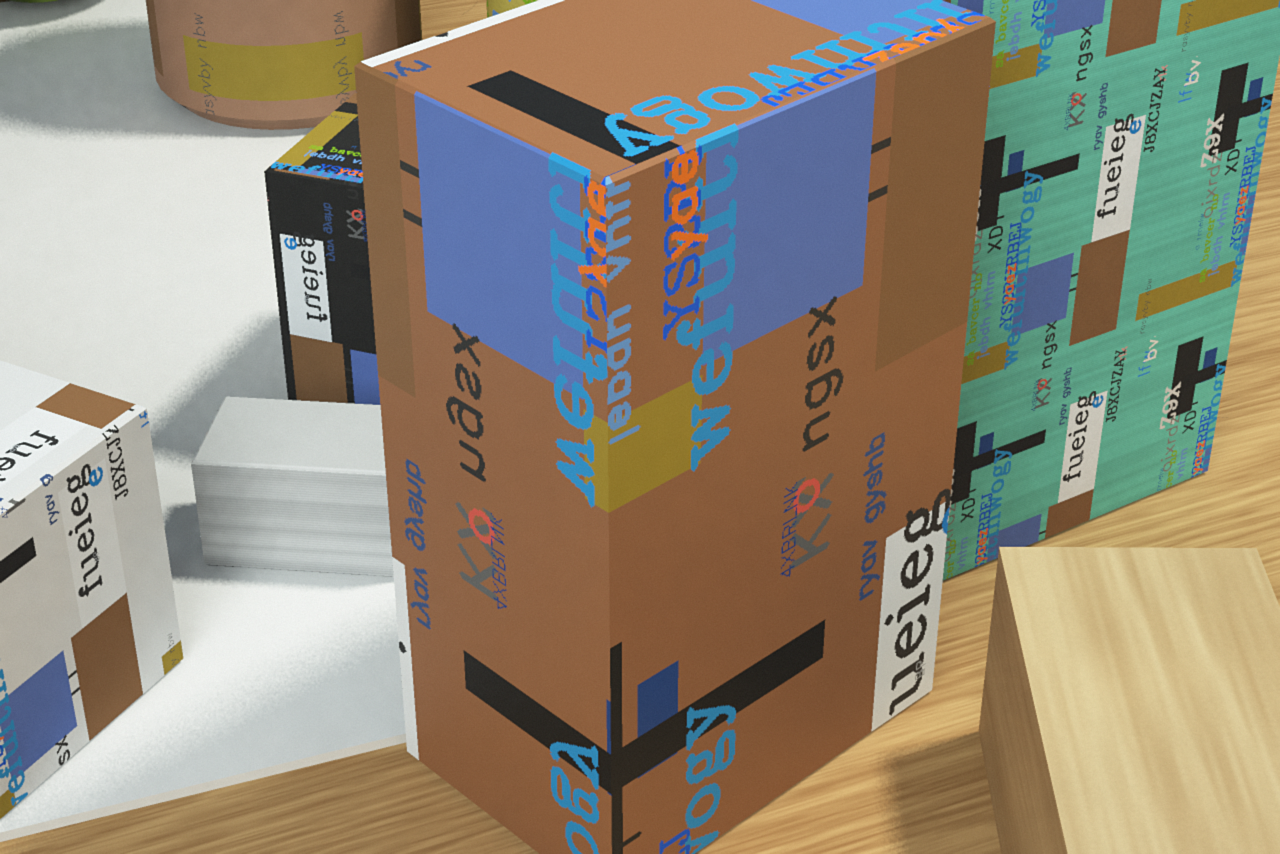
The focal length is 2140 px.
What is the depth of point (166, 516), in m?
0.502
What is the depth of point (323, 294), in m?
0.506
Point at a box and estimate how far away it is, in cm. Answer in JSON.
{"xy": [668, 393], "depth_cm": 34.8}
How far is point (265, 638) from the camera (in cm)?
46.4
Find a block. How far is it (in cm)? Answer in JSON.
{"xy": [294, 487], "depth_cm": 47.1}
